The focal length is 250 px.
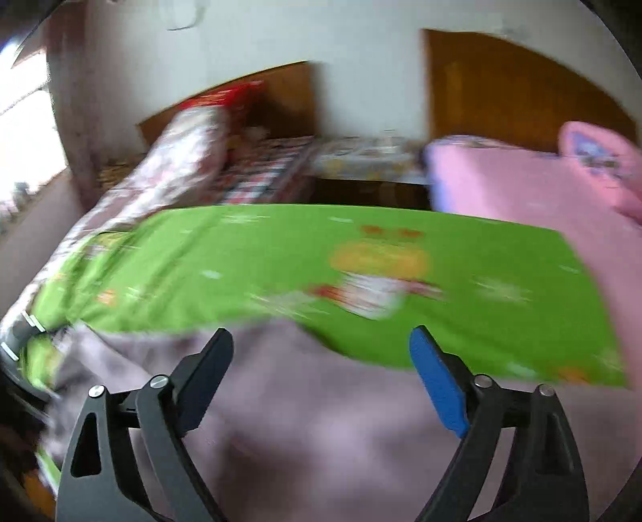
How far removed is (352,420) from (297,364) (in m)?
0.068

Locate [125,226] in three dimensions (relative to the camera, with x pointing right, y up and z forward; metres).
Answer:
(-0.694, 0.143, 0.662)

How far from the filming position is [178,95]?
1234 millimetres

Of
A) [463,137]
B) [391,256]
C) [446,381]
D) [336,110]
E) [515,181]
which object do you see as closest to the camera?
[446,381]

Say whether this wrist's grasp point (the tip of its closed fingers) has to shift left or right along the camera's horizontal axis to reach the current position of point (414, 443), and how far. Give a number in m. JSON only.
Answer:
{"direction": "right", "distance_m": 0.066}

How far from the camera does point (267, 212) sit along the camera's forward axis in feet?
1.304

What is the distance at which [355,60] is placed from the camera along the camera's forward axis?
964mm

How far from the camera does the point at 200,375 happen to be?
79 mm

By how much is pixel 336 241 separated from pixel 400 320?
13.8 cm

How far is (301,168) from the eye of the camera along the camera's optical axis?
1.054 m

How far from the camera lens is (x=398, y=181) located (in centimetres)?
98.4

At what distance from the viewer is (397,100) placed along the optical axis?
42.56 inches

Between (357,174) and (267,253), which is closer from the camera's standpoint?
(267,253)

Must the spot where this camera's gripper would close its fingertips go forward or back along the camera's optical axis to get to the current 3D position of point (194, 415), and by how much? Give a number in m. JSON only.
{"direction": "back", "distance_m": 0.061}

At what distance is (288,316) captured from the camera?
0.245 metres

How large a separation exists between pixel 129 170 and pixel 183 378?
2.153 m

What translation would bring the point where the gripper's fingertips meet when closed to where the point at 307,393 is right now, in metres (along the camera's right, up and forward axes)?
(-0.013, -0.067, 0.056)

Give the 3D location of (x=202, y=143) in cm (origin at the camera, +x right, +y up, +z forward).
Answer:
(-54.7, 55.9, 93.5)

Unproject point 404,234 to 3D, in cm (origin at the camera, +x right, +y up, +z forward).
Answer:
(10.7, 4.3, 31.6)

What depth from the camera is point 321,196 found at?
116.7 centimetres

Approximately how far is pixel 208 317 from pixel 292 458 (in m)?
0.175

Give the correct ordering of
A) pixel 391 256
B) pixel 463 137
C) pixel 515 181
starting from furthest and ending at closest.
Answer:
pixel 463 137, pixel 515 181, pixel 391 256

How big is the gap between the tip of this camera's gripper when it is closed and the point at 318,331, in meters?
0.102

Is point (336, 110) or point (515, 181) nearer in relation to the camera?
point (515, 181)

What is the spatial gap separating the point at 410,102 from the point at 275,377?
1.411m

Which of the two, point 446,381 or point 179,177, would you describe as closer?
point 446,381

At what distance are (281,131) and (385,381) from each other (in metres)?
1.496
